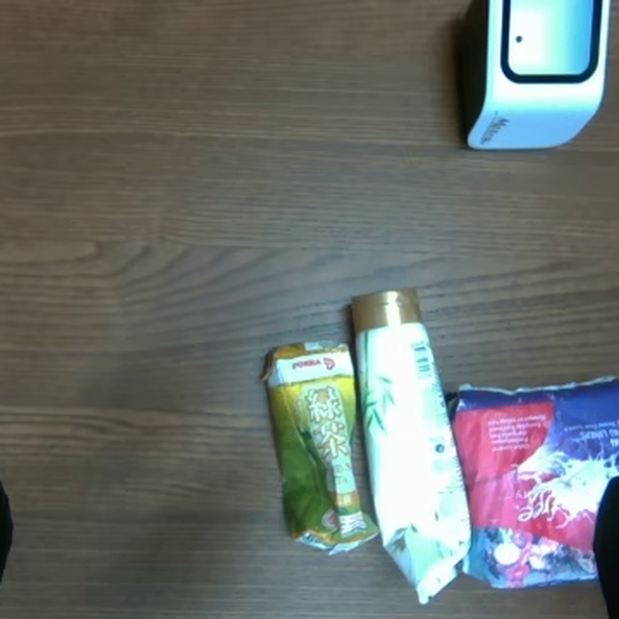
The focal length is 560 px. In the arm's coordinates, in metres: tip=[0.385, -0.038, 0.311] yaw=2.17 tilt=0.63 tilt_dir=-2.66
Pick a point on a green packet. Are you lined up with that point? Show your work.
Green packet: pixel (312, 375)
Spot straight below the gripper: (251, 430)
Offset right in the image ~ 0.038 m
Offset up in the image ~ 0.038 m
Image right, in the arm's axes = (cos(yaw), sin(yaw)) = (cos(2.17), sin(2.17)) = (-0.564, 0.826)
Image up, in the arm's axes = (-sin(yaw), cos(yaw)) = (-0.826, -0.564)
Move = offset right * image right + offset up * image up = 0.038 * (-0.564, 0.826) + 0.038 * (-0.826, -0.564) = (-0.053, 0.010) m
Goal = tip + move = (0.385, -0.038) + (-0.053, 0.010) = (0.332, -0.028) m
Distance to move = sqrt((-0.053)**2 + 0.010**2) = 0.054 m
Lined up (within 0.02 m)? 0.054 >= 0.02, so no
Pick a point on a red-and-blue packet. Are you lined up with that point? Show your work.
Red-and-blue packet: pixel (552, 439)
Spot straight below the gripper: (251, 430)
Offset right in the image ~ 0.194 m
Offset up in the image ~ -0.002 m
Image right, in the arm's axes = (cos(yaw), sin(yaw)) = (cos(2.17), sin(2.17)) = (-0.564, 0.826)
Image up, in the arm's axes = (-sin(yaw), cos(yaw)) = (-0.826, -0.564)
Move = offset right * image right + offset up * image up = 0.194 * (-0.564, 0.826) + (-0.002) * (-0.826, -0.564) = (-0.108, 0.161) m
Goal = tip + move = (0.385, -0.038) + (-0.108, 0.161) = (0.277, 0.123) m
Distance to move = sqrt((-0.108)**2 + 0.161**2) = 0.194 m
Lined up (within 0.02 m)? 0.194 >= 0.02, so no
